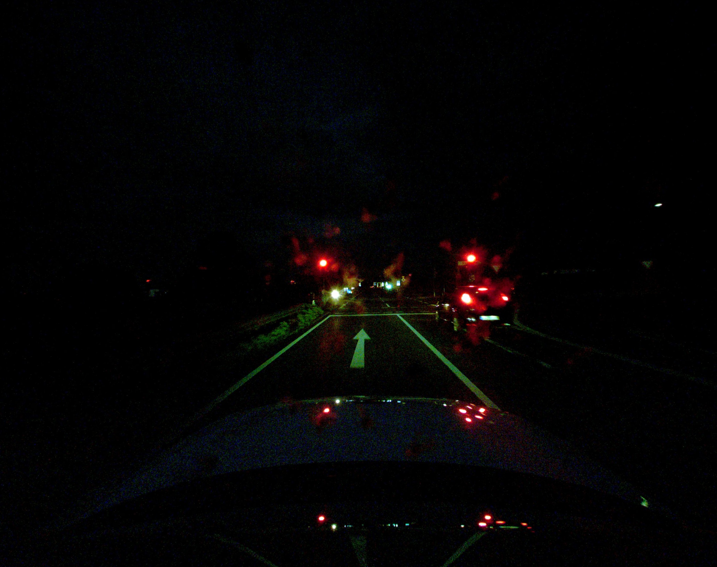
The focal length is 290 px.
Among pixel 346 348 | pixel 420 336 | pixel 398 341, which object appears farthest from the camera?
pixel 420 336

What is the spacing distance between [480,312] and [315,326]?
5.86 meters

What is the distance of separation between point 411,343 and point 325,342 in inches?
90.4

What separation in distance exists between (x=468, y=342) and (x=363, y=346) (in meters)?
2.71

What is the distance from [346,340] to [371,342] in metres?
0.76

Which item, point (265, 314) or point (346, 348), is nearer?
point (346, 348)

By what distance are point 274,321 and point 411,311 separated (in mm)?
8852

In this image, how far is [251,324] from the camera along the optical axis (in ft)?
24.7

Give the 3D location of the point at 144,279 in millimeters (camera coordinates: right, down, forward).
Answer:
(-16384, -322, 22174)

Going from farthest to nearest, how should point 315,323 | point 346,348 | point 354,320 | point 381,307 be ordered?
point 381,307, point 354,320, point 315,323, point 346,348

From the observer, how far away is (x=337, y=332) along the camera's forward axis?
9.56 meters

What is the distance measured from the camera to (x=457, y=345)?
709cm

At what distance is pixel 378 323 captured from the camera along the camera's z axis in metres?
11.6

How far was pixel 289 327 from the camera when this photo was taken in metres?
9.14

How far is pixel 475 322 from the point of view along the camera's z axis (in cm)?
832

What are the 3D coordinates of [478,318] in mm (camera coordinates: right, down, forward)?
(3404, 983, 8091)

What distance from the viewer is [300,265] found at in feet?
153

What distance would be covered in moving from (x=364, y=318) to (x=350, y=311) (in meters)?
3.88

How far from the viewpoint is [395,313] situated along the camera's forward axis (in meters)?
15.4

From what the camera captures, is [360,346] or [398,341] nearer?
[360,346]

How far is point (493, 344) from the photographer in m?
7.07

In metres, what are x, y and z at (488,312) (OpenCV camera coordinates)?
(3.79, 0.84, 8.29)

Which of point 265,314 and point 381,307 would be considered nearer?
point 265,314
